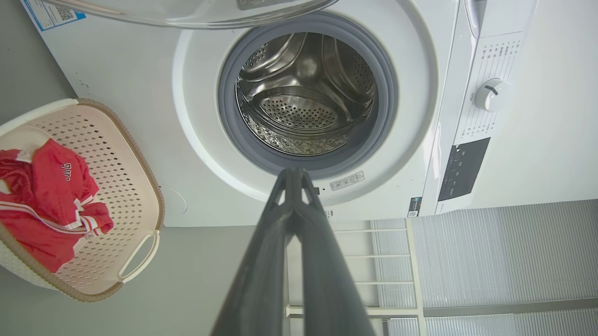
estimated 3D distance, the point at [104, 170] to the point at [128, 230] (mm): 138
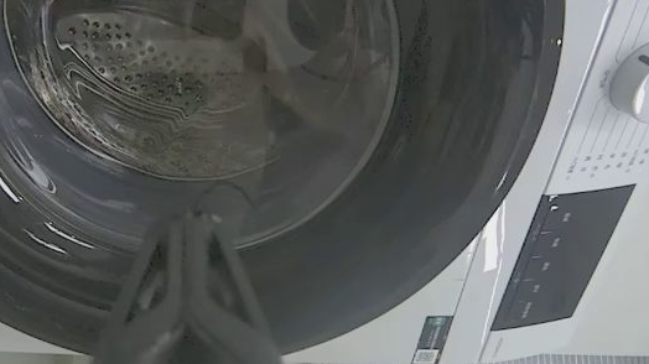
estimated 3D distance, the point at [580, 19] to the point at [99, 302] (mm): 411
